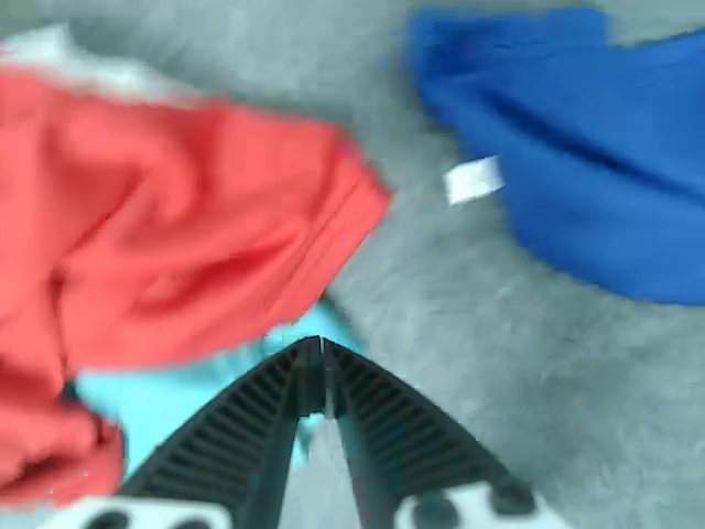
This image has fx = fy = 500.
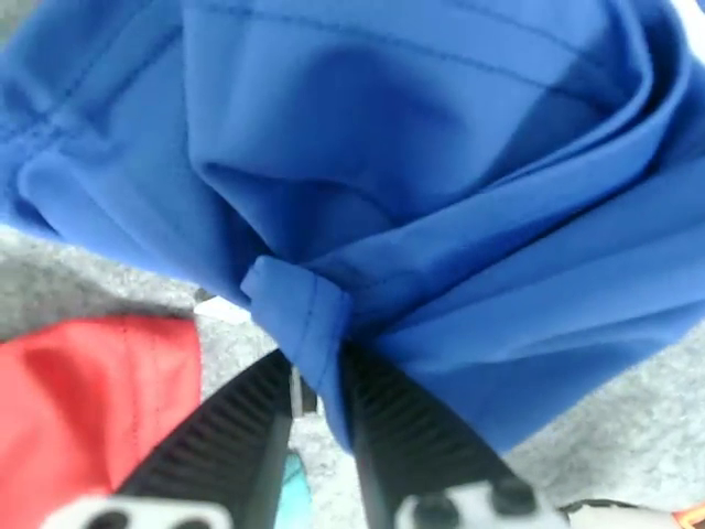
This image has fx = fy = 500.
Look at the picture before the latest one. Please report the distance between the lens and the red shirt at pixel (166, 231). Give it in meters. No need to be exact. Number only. 0.18
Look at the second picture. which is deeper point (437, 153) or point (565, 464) point (565, 464)
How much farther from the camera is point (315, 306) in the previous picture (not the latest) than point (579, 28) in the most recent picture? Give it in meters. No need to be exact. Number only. 0.12
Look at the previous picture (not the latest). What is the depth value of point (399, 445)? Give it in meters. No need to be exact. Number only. 0.09
